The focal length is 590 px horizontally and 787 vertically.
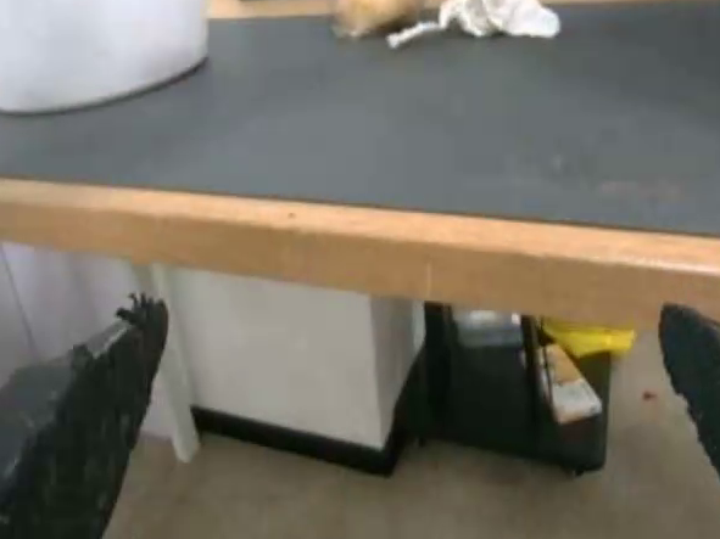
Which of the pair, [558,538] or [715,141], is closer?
[715,141]

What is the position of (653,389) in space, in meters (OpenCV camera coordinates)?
(0.735, 0.226, 1.460)

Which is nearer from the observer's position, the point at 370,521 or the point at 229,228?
the point at 229,228

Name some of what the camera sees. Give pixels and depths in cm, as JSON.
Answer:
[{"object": "mat", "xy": [463, 124], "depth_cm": 33.9}]

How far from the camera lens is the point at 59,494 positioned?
0.09 metres

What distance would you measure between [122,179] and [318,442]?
1.11 metres

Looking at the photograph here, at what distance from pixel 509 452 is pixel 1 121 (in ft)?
3.67

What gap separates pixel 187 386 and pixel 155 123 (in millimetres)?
1138

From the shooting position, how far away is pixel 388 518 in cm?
125.1

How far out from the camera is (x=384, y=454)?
1.35 m

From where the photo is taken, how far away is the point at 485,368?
1.50 m

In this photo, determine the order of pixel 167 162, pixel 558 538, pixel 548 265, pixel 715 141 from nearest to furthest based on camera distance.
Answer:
pixel 548 265
pixel 715 141
pixel 167 162
pixel 558 538

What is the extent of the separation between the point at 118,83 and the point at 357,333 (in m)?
0.85

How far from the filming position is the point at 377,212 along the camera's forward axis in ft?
0.89

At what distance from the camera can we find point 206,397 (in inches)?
59.61

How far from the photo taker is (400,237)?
0.25m

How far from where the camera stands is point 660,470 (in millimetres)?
1263

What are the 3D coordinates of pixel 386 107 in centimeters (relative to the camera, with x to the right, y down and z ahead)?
(1.7, -7.6, 37.9)
